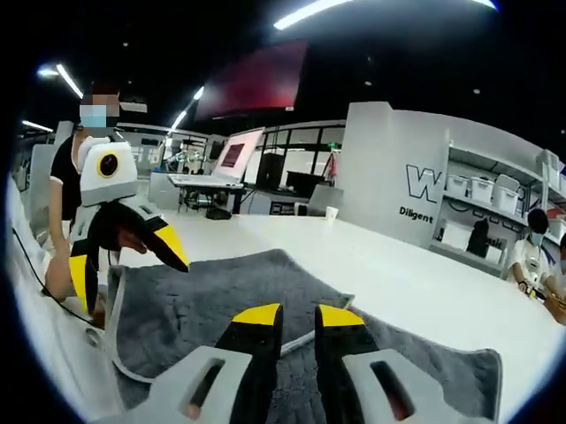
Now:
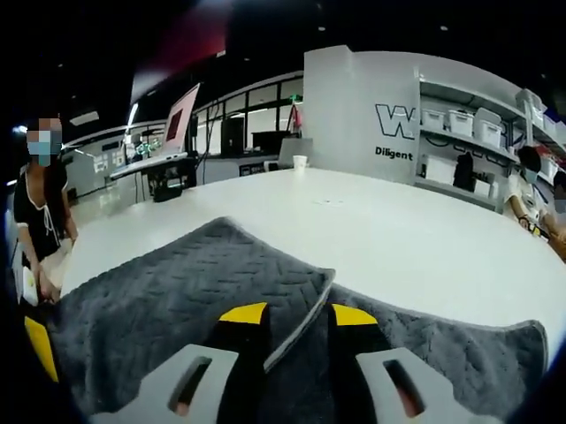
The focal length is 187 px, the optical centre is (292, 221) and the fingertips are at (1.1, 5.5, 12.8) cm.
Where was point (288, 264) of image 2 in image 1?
[326, 288]
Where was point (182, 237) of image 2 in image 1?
[247, 256]
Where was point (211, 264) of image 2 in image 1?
[274, 279]
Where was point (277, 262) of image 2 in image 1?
[318, 286]
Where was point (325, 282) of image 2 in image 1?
[346, 303]
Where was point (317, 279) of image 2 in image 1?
[342, 300]
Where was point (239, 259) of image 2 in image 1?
[292, 279]
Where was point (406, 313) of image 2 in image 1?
[394, 328]
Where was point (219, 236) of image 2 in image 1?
[277, 262]
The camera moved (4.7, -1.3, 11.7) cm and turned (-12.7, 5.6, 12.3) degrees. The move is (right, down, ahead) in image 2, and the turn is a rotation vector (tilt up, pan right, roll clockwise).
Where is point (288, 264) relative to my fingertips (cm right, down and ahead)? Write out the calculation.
Match in image 1: (326, 288)
Lens distortion: too large to triangulate
Depth ≈ 20.4 cm
Right of the camera = (x - centre x) * depth / focal length = (288 - 292) * 20.4 / 187 = -0.4 cm
Down from the camera = (y - centre y) * depth / focal length = (264 - 221) * 20.4 / 187 = 4.7 cm
Offset = (right, down, depth) - fingertips = (-0.4, 4.7, 20.4) - (1.1, 5.5, 12.8) = (-1.5, -0.8, 7.6) cm
Between the fingers? no
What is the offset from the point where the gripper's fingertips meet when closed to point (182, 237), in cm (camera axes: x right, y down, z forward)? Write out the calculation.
Match in image 1: (247, 256)
Lens distortion: too large to triangulate
Depth ≈ 24.3 cm
Right of the camera ≈ -16.4 cm
Down from the camera ≈ 2.4 cm
Offset = (right, down, depth) - fingertips = (-16.4, 2.4, 24.3) - (1.1, 5.5, 12.8) = (-17.5, -3.1, 11.5) cm
Between the fingers? no
